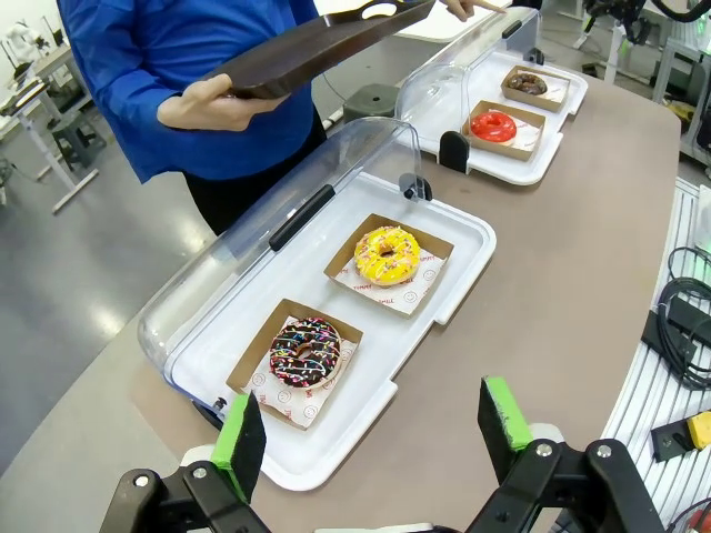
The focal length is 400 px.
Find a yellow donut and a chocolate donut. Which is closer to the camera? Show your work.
Yellow donut: pixel (386, 255), depth ~ 57.3 cm
Chocolate donut: pixel (312, 335), depth ~ 50.1 cm
Compare the depths: 50.1 < 57.3
Answer: chocolate donut
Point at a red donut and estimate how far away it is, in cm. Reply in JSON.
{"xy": [494, 127], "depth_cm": 68.3}
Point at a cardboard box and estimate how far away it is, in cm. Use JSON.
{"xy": [484, 106], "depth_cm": 73.7}
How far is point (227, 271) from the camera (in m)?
0.390
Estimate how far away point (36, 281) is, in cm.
207.0
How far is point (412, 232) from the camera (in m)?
0.585
